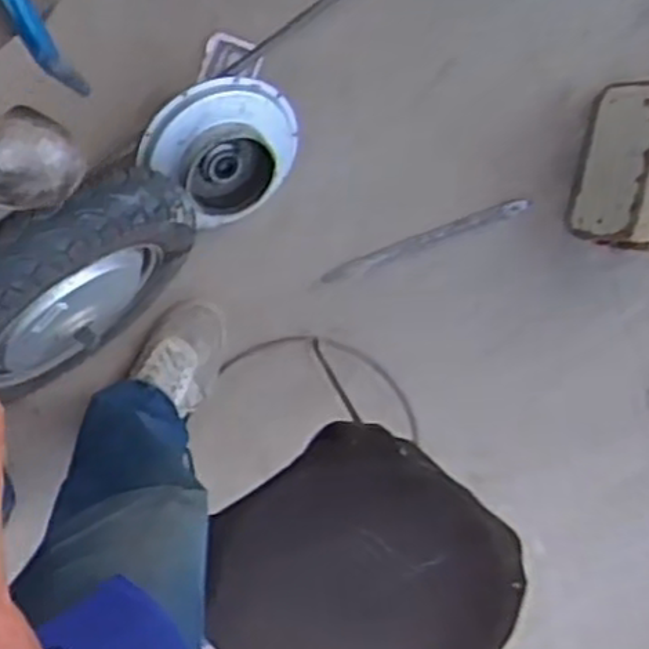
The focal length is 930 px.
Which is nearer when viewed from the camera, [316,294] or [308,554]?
[308,554]

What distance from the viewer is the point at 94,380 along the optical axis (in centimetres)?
137.2

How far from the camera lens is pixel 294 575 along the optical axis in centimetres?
103.0

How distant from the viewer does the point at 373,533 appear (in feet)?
3.419

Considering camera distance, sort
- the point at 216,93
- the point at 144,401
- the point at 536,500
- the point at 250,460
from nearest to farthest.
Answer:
the point at 216,93 < the point at 144,401 < the point at 250,460 < the point at 536,500

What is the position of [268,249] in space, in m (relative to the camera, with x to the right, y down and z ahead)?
(-0.086, -0.112, 1.397)

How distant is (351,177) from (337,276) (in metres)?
0.152

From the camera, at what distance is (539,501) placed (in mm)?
1875

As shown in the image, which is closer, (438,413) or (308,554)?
(308,554)

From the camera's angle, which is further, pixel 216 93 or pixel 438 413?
pixel 438 413

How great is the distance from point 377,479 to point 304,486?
0.257 ft

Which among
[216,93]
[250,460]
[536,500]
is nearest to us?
[216,93]

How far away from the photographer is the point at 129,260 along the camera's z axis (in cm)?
117.5

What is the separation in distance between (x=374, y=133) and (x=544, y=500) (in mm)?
854

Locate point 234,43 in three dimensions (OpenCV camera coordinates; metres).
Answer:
(-0.129, -0.396, 1.309)

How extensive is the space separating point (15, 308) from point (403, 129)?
67.0 cm

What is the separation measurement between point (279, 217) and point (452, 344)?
413 mm

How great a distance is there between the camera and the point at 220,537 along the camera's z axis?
3.333 feet

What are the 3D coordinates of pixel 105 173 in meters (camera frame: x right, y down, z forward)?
(-0.252, -0.175, 1.048)

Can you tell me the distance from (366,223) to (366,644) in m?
0.625

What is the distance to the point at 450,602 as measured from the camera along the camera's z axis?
106.5 centimetres

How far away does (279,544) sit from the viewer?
1024 millimetres

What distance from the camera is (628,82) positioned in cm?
141.0
